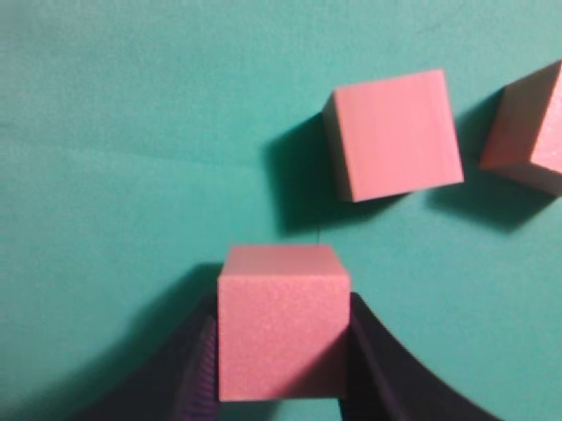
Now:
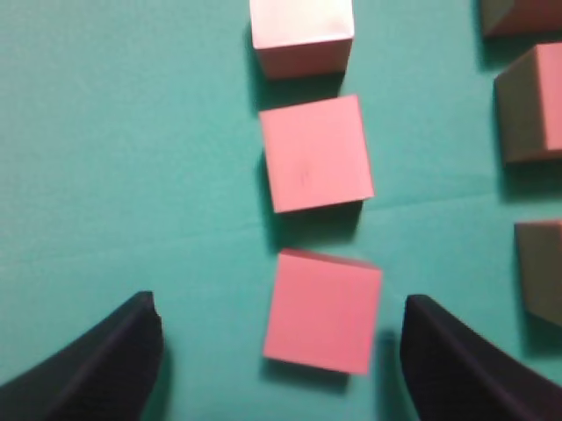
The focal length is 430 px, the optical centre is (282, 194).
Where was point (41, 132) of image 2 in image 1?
out of view
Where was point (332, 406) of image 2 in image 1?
out of view
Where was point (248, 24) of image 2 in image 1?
out of view
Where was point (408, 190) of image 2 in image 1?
out of view
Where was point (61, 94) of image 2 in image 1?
out of view
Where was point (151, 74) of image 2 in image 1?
out of view
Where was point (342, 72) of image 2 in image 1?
out of view
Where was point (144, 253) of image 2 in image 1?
out of view
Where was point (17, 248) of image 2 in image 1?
out of view
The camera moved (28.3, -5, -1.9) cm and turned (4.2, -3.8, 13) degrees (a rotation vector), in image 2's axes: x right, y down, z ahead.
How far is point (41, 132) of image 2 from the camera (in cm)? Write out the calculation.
Same point in image 1: out of view, so can't triangulate
Depth ≈ 16.2 cm
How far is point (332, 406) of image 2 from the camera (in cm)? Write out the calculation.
Same point in image 1: out of view, so can't triangulate
Depth ≈ 15.0 cm
